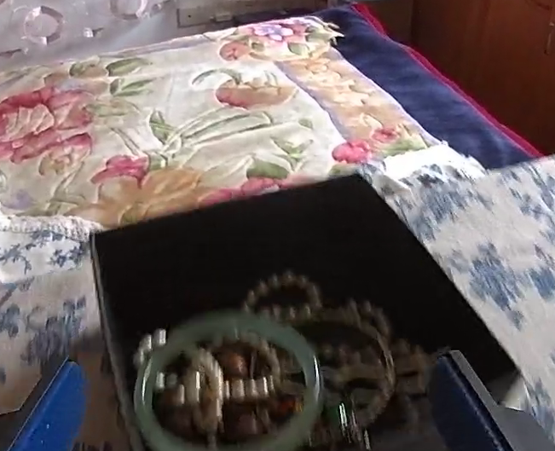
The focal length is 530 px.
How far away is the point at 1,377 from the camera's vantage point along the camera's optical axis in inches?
8.50

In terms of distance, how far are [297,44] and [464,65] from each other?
70.5cm

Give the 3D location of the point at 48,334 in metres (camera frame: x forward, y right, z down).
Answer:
(0.236, -0.112, 0.054)

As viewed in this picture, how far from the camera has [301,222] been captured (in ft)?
0.80

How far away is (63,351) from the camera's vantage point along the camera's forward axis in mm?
229

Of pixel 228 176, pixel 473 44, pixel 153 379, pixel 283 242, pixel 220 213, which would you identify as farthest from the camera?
pixel 473 44

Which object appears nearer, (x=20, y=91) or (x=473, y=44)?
(x=20, y=91)

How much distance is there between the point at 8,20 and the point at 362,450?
197.6cm

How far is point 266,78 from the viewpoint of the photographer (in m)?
1.10

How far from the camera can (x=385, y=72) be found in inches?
44.96

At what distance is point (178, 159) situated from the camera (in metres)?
0.86

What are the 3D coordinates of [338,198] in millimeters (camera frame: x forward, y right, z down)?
(242, 28, -13)

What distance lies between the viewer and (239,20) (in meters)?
1.98

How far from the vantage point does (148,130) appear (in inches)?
37.07

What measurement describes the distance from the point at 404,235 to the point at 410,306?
0.100ft

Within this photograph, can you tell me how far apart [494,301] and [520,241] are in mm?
56

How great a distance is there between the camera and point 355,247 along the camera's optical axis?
25.2cm

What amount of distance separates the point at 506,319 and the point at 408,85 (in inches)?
36.32

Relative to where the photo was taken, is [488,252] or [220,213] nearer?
[220,213]

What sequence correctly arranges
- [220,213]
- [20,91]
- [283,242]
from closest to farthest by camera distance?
[220,213], [283,242], [20,91]

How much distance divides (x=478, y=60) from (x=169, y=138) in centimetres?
114.5

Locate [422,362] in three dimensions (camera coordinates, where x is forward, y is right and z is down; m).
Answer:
(0.196, 0.057, 0.054)

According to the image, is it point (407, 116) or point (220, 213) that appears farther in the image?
point (407, 116)
